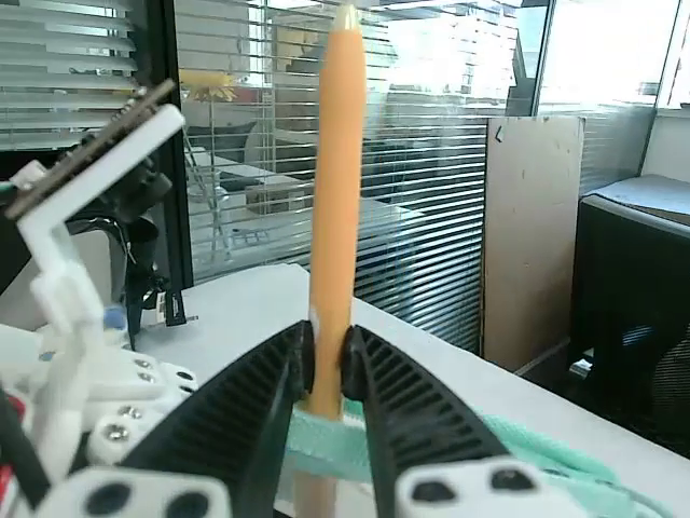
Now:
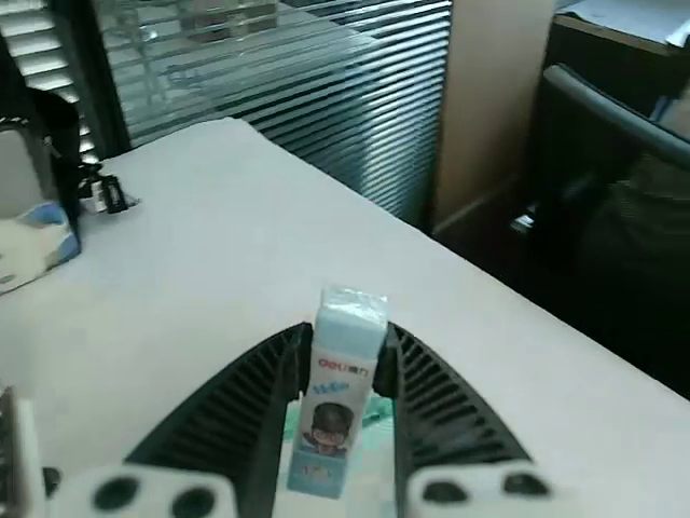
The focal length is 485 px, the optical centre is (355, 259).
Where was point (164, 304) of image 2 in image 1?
hidden
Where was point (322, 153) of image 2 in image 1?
hidden
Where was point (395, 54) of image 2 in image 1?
[438, 222]
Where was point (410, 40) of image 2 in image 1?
[451, 211]
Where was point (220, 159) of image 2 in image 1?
[278, 294]
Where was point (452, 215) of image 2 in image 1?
hidden
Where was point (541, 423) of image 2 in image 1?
out of view
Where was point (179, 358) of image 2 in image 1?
hidden
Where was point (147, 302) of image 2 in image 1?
hidden
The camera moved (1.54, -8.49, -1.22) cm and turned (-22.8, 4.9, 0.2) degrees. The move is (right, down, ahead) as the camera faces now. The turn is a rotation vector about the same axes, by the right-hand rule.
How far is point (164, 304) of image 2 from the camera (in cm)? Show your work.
Same point in image 1: hidden, so can't triangulate
Depth by eye ≈ 47.4 cm
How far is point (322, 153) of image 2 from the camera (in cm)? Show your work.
Same point in image 1: hidden, so can't triangulate
Depth by eye ≈ 101.7 cm
